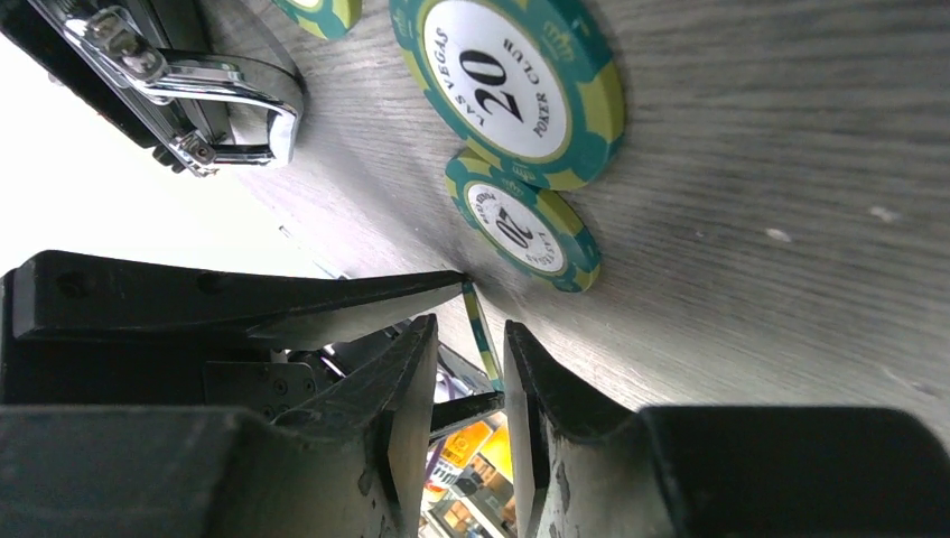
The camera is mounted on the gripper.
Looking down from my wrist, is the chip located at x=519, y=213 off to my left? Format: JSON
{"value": false}
